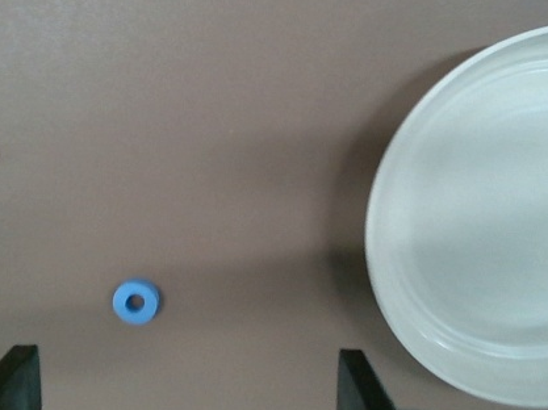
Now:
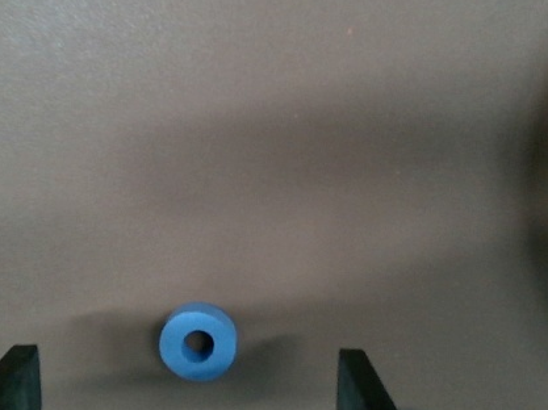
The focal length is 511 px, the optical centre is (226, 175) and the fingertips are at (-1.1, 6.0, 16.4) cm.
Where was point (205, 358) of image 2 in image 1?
[139, 311]
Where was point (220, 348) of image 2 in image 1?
[148, 306]
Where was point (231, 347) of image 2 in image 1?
[154, 305]
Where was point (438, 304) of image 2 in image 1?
[274, 284]
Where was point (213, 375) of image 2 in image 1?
[143, 321]
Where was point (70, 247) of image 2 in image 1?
[64, 242]
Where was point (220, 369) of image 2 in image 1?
[147, 318]
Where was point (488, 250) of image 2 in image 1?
[306, 250]
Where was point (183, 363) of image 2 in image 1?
[125, 312]
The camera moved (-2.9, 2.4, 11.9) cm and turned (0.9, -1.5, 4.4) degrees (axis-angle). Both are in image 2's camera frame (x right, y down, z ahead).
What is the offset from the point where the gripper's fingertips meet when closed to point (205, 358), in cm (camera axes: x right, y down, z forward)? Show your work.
Same point in image 1: (139, 311)
Lens distortion: small
With the camera's turn undone = (139, 311) rotated by (-0.9, 1.5, -4.4) degrees = (163, 325)
Parallax in x = 163 - 205 = -42 px
Pixels from centre = 163 - 226 = -63 px
Depth = (focal length · move right - pixels from centre · move ahead) / parallax = (511 · (-2.9) - (-63) · 11.9) / (-42) = (-1481.9 - (-749.7)) / (-42) = -732.2 / (-42) = 17.4 cm
Right of the camera = (x - centre x) · depth / focal length = (205 - 226) · 17.4 / 511 = -0.7 cm
Down from the camera = (y - centre y) · depth / focal length = (358 - 175) · 17.4 / 511 = 6.2 cm
From the fingertips = (right, down, depth) - fingertips = (-0.7, 6.2, 17.4) - (-1.1, 6.0, 16.4) = (0.4, 0.2, 1.0) cm
Between the fingers? maybe
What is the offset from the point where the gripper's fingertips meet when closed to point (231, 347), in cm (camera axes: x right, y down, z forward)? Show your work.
Same point in image 1: (154, 305)
Lens distortion: too large to triangulate
Estimated depth ≈ 16.4 cm
Right of the camera = (x - centre x) · depth / focal length = (231 - 226) · 16.4 / 511 = 0.2 cm
Down from the camera = (y - centre y) · depth / focal length = (347 - 175) · 16.4 / 511 = 5.5 cm
From the fingertips = (right, down, depth) - fingertips = (0.2, 5.5, 16.4) - (-1.1, 6.0, 16.4) = (1.3, -0.5, 0.0) cm
Between the fingers? yes
